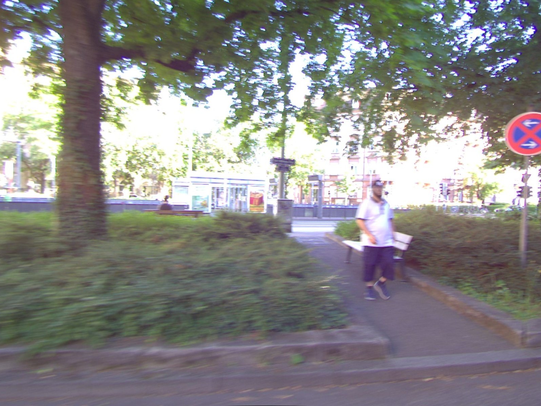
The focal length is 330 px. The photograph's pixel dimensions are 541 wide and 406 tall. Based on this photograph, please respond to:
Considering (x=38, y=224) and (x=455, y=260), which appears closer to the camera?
(x=455, y=260)

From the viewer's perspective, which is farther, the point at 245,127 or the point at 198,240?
the point at 245,127

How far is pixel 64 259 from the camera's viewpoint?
480 cm

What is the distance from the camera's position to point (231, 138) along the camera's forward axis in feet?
139

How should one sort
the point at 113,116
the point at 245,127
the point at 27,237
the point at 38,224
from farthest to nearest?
the point at 113,116 → the point at 245,127 → the point at 38,224 → the point at 27,237

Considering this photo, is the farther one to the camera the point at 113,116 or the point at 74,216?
the point at 113,116

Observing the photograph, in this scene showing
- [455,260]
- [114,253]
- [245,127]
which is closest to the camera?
[114,253]

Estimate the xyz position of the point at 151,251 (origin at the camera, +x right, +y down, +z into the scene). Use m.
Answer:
(-1.72, 0.67, 4.79)

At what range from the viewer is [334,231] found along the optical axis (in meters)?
11.5

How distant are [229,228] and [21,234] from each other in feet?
11.5

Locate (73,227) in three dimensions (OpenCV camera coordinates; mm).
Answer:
(-3141, 375, 5273)

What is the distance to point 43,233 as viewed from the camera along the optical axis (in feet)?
19.3

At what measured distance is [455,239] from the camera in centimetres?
568

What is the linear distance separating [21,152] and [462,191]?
66.9 meters

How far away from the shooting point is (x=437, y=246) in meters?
5.83

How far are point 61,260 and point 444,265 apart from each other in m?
5.96

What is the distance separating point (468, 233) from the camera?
603 cm

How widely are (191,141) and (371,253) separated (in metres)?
41.4

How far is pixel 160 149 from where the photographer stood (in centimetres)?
3737

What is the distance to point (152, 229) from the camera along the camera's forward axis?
802 centimetres

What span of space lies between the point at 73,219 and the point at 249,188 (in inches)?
696

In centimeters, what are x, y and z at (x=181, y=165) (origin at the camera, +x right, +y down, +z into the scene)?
(-1105, -450, 4144)

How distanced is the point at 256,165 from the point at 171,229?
36950mm
